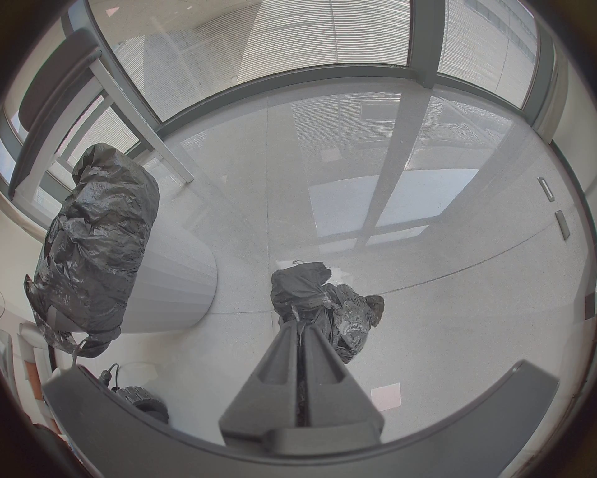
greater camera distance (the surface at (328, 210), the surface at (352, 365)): the surface at (328, 210)
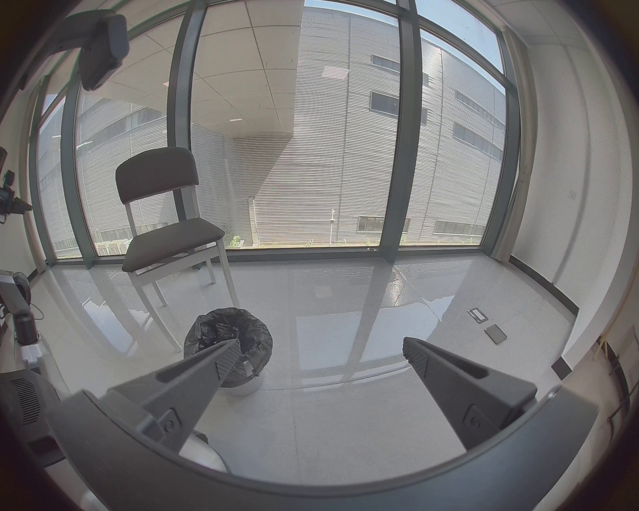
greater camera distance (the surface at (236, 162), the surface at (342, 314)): the surface at (236, 162)
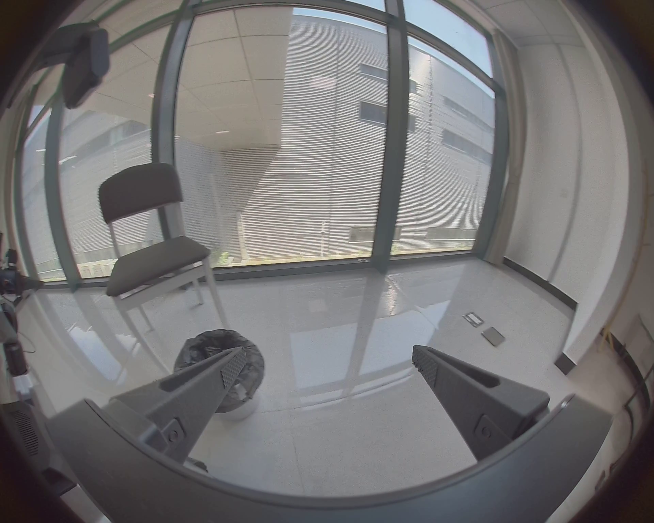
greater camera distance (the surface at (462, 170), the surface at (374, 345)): the surface at (462, 170)
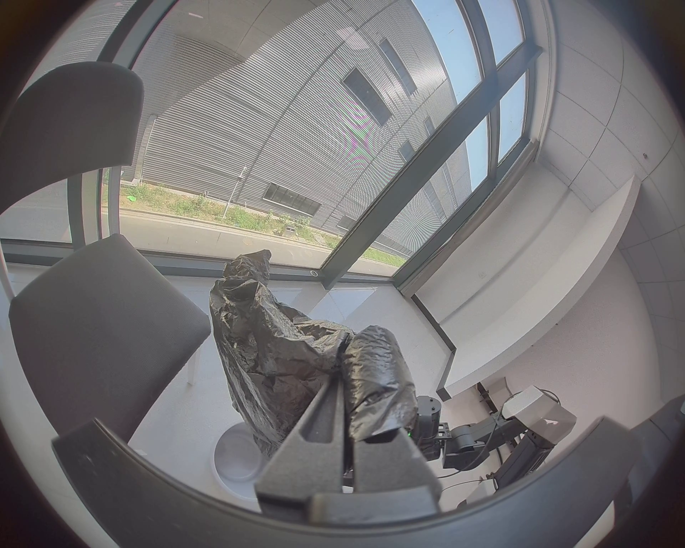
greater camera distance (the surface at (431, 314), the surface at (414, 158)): the surface at (431, 314)
